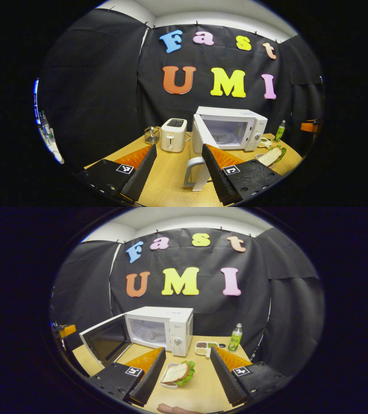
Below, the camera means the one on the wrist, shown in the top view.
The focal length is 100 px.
(1) What's the length of the vector from the surface at column 111, row 110 to the surface at column 239, row 41? Answer in cm. Digits only.
Solution: 139.3
(2) Are the camera and the surface at column 212, row 44 separated by more than 36 centimeters?
Solution: yes
(3) Where along the depth axis is the surface at column 133, row 59, counting from the camera? Answer in cm. Digits only.
Solution: 69.6
(4) At what distance from the camera does the surface at column 111, row 110 appear? Answer in cm. Digits only.
Solution: 58.1
(5) Between the surface at column 133, row 59 and the surface at column 139, row 151, what's the distance? Answer in cm. Digits only.
Solution: 87.5
(6) For this image, is the camera closer to the surface at column 239, row 41 or not, when compared with the surface at column 139, row 151?
Solution: no
(7) Which of the two, the surface at column 220, row 153 or the surface at column 176, row 112, is further from the camera?
Solution: surface at column 176, row 112
